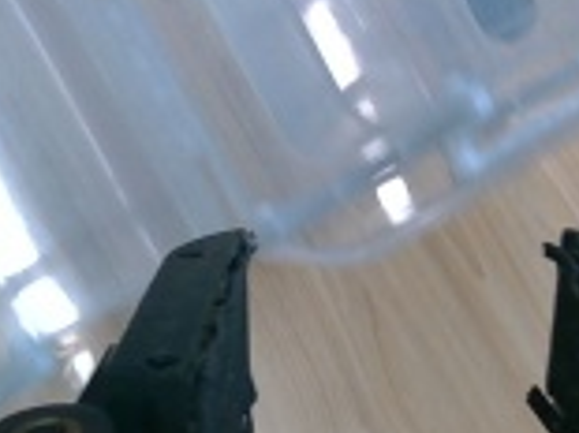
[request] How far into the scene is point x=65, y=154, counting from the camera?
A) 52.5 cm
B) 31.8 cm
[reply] B)
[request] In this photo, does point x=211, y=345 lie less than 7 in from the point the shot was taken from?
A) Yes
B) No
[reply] A)
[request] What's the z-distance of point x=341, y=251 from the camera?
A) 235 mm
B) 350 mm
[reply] B)
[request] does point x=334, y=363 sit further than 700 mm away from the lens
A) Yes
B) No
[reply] B)
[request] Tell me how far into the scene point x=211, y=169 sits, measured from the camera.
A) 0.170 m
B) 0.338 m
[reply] B)
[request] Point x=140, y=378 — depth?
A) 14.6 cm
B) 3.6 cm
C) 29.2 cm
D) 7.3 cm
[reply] D)
